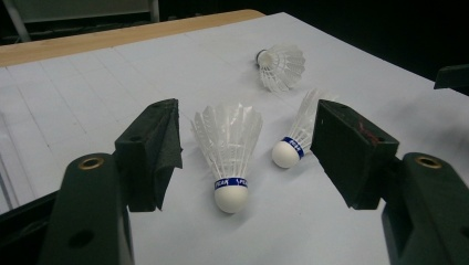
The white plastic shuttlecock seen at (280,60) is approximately 0.059 meters in width.
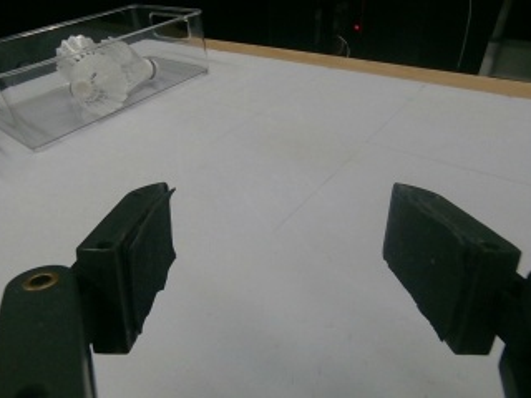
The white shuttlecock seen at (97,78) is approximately 0.059 meters in width.
